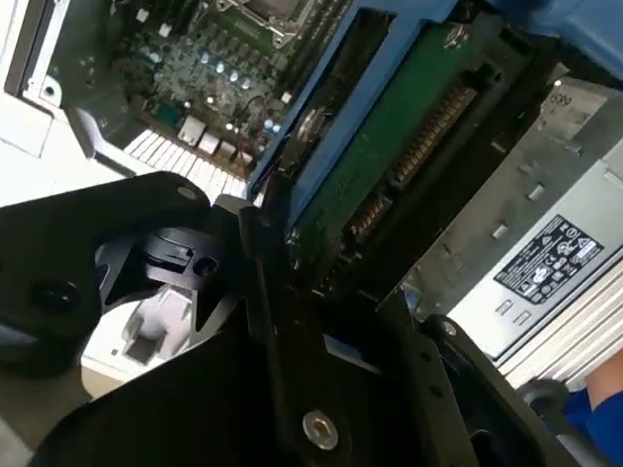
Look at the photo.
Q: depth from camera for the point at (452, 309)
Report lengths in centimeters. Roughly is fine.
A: 35 cm
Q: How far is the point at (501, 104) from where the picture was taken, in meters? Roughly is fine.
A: 0.09 m
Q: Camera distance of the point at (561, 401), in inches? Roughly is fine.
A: 25 in
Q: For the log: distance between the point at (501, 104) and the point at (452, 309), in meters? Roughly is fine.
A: 0.29 m
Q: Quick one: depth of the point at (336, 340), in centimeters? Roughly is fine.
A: 11 cm
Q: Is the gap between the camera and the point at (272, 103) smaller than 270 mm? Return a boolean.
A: False
